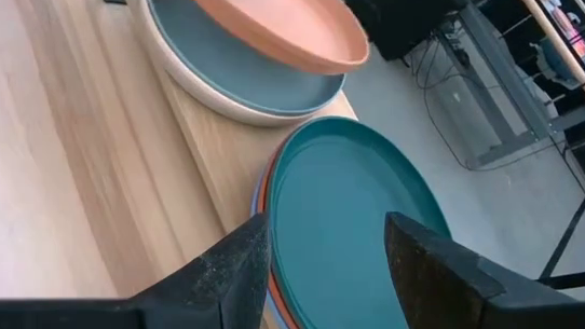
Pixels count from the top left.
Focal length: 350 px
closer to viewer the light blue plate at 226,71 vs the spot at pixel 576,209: light blue plate at 226,71
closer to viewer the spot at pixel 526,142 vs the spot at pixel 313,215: spot at pixel 313,215
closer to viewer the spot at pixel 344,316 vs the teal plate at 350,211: spot at pixel 344,316
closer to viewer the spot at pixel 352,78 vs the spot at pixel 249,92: spot at pixel 249,92
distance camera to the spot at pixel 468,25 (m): 1.975
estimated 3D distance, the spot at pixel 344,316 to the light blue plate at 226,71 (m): 0.203
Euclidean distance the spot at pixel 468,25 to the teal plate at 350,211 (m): 2.122
